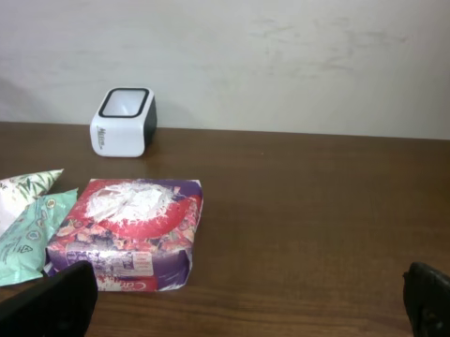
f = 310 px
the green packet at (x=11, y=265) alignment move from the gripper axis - Left: 0.21 m; down: 0.12 m.
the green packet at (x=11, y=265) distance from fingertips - 0.28 m.
